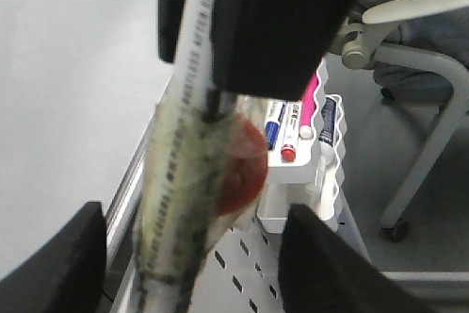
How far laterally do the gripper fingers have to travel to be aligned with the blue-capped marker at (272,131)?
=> Right by 3.6 inches
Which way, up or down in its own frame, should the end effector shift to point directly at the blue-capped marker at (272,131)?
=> Down
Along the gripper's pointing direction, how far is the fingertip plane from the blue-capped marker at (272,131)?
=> 14.3 inches
